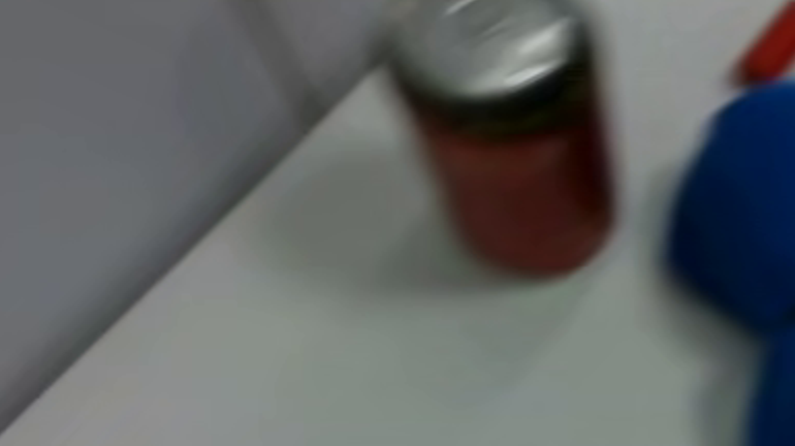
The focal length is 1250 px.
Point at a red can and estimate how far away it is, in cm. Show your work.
Position in the image: (492, 46)
Edge pixels: (418, 127), (596, 92)
Apparent size = sqrt((596 - 418)**2 + (127 - 92)**2) = 181 px
Real size ~ 5.4 cm
Distance = focal length * real size / apparent size = 1250 * 5.4 / 181 = 37.3 cm
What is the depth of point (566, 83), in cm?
36.0
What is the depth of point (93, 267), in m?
0.470
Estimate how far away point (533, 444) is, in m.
0.431
